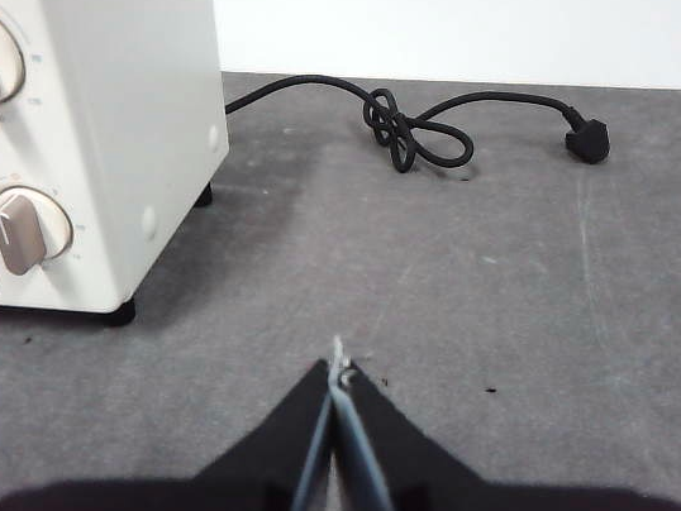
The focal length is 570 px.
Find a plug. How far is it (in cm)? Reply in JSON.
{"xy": [589, 143], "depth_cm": 50.4}
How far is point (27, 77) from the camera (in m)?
0.222
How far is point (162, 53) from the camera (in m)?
0.307
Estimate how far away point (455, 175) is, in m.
0.498
